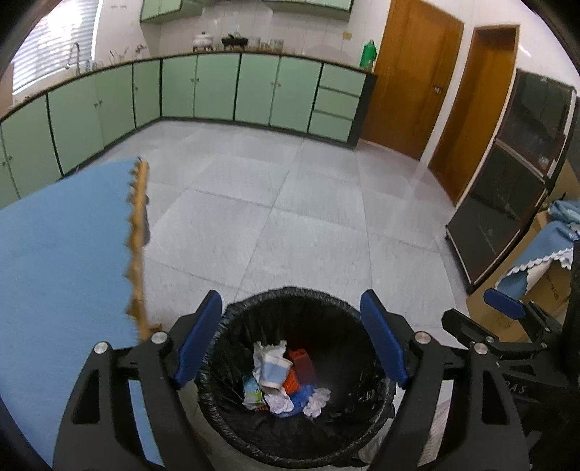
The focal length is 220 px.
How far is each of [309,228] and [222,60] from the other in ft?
5.700

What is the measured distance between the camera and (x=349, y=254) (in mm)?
911

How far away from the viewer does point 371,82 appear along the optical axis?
140.8 cm

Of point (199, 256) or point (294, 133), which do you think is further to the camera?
point (294, 133)

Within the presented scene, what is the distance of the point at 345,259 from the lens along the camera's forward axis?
2.910ft

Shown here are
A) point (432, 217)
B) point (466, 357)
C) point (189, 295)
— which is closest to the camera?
point (466, 357)

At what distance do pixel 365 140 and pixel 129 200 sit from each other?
8.221ft

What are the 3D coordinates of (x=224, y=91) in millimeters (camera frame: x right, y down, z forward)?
(-622, -1336, 1640)

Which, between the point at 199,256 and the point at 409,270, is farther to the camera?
the point at 409,270

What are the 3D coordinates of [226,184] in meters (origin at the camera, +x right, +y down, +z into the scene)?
(-0.353, -0.288, 1.132)

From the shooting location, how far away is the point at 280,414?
0.366 metres

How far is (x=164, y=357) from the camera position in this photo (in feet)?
0.218

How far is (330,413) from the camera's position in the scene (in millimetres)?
350

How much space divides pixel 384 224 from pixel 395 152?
5.101 feet

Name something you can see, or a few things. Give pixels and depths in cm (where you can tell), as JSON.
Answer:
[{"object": "blue cloth", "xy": [54, 261]}, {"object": "dark glass cabinet", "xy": [508, 203]}, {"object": "dark red sponge", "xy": [303, 367], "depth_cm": 44.6}, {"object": "black liner", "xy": [232, 417], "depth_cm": 27.5}, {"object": "cardboard box", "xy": [544, 286]}]

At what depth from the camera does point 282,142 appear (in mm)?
1713

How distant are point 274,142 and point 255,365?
1631 mm

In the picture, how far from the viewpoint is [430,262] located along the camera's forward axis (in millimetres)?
965
